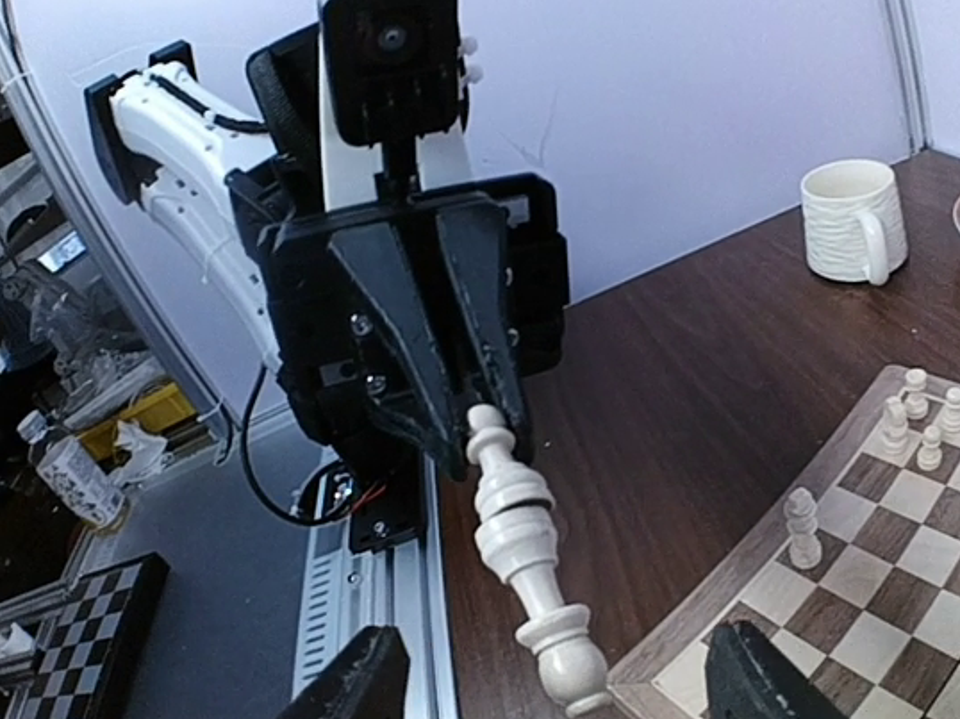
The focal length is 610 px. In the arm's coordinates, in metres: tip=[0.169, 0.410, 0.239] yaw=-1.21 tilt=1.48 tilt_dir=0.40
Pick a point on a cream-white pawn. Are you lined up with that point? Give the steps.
Cream-white pawn: at (516, 536)
Spot straight below the gripper: (572, 676)
Offset right in the picture ≈ -0.006 m
Offset up in the picture ≈ 0.025 m
Picture right, in the arm's axes = (cos(yaw), sin(yaw)) = (cos(-1.21), sin(-1.21)) = (0.353, -0.936)
Picture up, in the arm's axes = (-sin(yaw), cos(yaw)) = (0.936, 0.353)
Move = offset right × picture right + offset up × picture up = -0.006 × (0.353, -0.936) + 0.025 × (0.936, 0.353) = (0.021, 0.014) m
Target = tip + move = (0.169, 0.410) + (0.021, 0.014) = (0.190, 0.424) m
Length of the move = √(0.021² + 0.014²) = 0.025 m
Lined up (within 0.02 m)? 0.025 ≥ 0.02, so no
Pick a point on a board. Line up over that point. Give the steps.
Board: at (950, 619)
Spot straight below the gripper: (572, 676)
Offset right in the picture ≈ 0.129 m
Offset up in the picture ≈ 0.075 m
Picture right, in the arm's axes = (cos(yaw), sin(yaw)) = (cos(-1.21), sin(-1.21)) = (0.353, -0.936)
Picture up, in the arm's axes = (-sin(yaw), cos(yaw)) = (0.936, 0.353)
Move = offset right × picture right + offset up × picture up = 0.129 × (0.353, -0.936) + 0.075 × (0.936, 0.353) = (0.116, -0.094) m
Target = tip + move = (0.169, 0.410) + (0.116, -0.094) = (0.285, 0.316) m
Length of the move = √(0.116² + (-0.094)²) = 0.149 m
Already lined up (within 0.02 m)? 0.149 ≥ 0.02, so no
